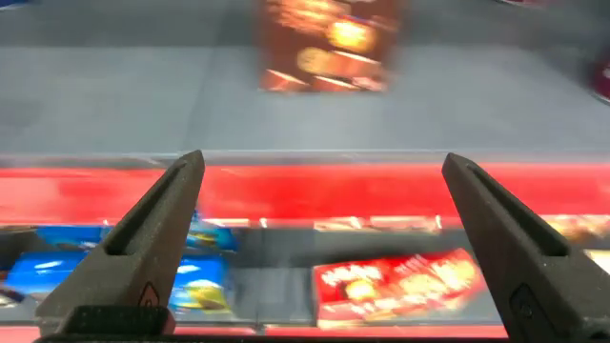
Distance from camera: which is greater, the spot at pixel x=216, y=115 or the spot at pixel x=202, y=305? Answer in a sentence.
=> Comparing the spot at pixel x=216, y=115 with the spot at pixel x=202, y=305, the object at greater depth is the spot at pixel x=202, y=305.
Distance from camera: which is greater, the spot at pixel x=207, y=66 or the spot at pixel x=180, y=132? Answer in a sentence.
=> Comparing the spot at pixel x=207, y=66 with the spot at pixel x=180, y=132, the object at greater depth is the spot at pixel x=207, y=66.
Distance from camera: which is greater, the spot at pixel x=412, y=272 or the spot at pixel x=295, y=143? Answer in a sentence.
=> Comparing the spot at pixel x=412, y=272 with the spot at pixel x=295, y=143, the object at greater depth is the spot at pixel x=412, y=272.
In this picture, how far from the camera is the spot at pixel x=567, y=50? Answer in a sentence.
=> The distance from the camera to the spot at pixel x=567, y=50 is 10.0 inches.
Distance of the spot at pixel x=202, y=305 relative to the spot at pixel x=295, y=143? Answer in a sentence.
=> The spot at pixel x=202, y=305 lies at a distance from the spot at pixel x=295, y=143 of about 15.6 inches.
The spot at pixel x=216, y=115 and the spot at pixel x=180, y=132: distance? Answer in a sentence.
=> The 3D distance between the spot at pixel x=216, y=115 and the spot at pixel x=180, y=132 comes to 1.1 inches.
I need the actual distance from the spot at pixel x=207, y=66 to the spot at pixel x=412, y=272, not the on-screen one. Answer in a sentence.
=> A straight line from the spot at pixel x=207, y=66 to the spot at pixel x=412, y=272 would be 14.7 inches long.
